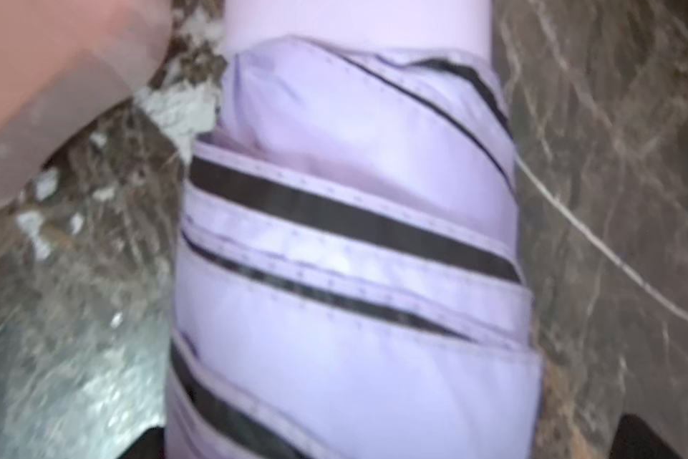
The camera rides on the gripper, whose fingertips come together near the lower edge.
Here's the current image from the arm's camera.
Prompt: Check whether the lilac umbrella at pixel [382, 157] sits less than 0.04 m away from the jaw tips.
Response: no

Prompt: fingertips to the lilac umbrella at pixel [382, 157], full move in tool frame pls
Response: left by 0.003 m, then up by 0.057 m, then forward by 0.007 m

